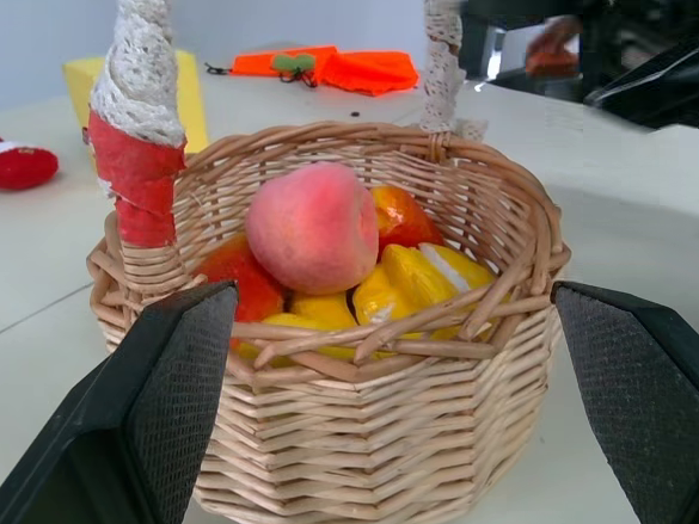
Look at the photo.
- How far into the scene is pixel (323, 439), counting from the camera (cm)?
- Maybe 14.2 cm.
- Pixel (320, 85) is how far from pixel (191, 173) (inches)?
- I get 19.3 in.
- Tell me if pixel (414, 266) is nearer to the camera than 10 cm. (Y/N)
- N
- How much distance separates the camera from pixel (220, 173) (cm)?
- Somewhere near 26.6 cm.
